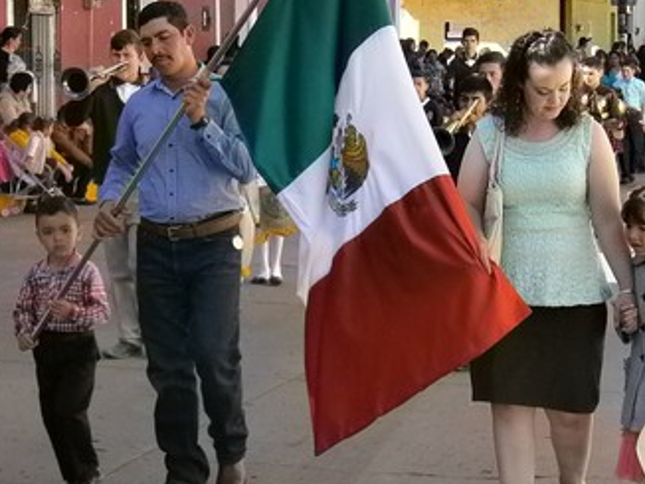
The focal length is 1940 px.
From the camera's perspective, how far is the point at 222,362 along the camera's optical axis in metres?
7.35

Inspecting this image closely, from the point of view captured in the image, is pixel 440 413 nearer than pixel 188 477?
No

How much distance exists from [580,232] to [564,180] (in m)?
0.19

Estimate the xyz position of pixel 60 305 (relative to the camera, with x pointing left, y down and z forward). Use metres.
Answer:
(1.02, 0.25, 7.47)

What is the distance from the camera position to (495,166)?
6715mm

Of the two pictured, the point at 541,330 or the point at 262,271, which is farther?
the point at 262,271

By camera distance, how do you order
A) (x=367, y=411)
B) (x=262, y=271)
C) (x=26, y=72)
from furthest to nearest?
1. (x=26, y=72)
2. (x=262, y=271)
3. (x=367, y=411)

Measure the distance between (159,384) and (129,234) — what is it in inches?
160

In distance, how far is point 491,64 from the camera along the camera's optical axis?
41.9 feet

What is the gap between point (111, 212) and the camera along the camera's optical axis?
7.22 metres

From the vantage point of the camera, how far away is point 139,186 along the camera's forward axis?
24.6ft

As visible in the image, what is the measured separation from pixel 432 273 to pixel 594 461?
219 centimetres

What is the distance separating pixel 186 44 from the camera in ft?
24.1

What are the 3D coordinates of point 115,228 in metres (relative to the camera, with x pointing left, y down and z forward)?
(0.76, -0.05, 7.12)

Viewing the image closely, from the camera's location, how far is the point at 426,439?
29.2 feet

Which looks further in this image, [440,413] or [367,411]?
[440,413]

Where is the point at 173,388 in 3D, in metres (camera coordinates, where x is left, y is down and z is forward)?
(0.57, 0.56, 7.38)

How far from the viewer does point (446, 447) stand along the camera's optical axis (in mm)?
8708

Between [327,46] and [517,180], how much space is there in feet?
2.74

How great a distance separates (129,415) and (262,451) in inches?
42.4

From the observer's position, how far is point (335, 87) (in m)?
6.84

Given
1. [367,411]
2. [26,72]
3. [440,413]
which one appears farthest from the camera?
[26,72]

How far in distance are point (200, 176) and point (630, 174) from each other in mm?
18866
